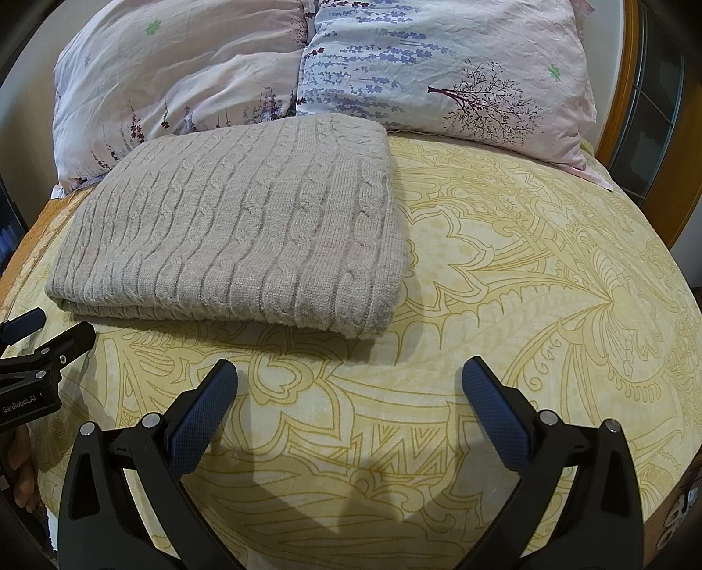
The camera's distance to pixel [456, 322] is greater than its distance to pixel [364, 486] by 1.8 inches.
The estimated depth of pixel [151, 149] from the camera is 6.4 inches.
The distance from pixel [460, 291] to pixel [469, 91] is 9.3 inches.
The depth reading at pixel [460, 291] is 5.5 inches.
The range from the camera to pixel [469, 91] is 8.5 inches.
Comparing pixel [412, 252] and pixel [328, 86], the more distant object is pixel [328, 86].
